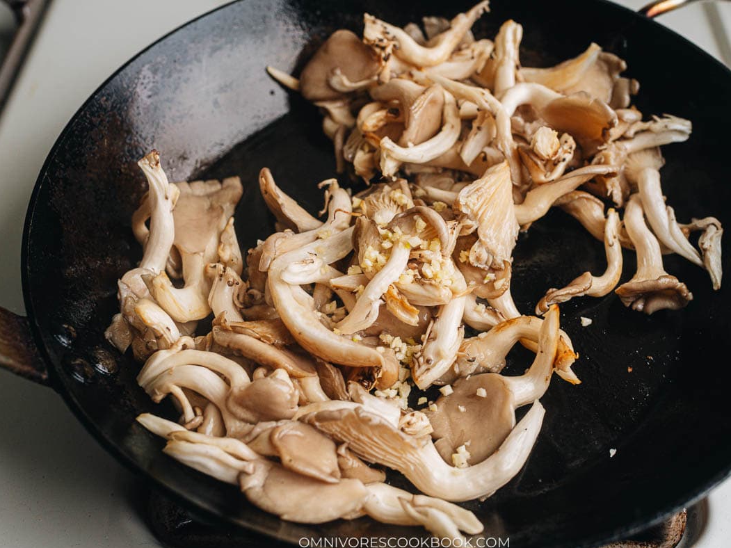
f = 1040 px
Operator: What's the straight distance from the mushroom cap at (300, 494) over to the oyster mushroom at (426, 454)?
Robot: about 5.3 cm
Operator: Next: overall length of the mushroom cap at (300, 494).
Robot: about 4.6 cm
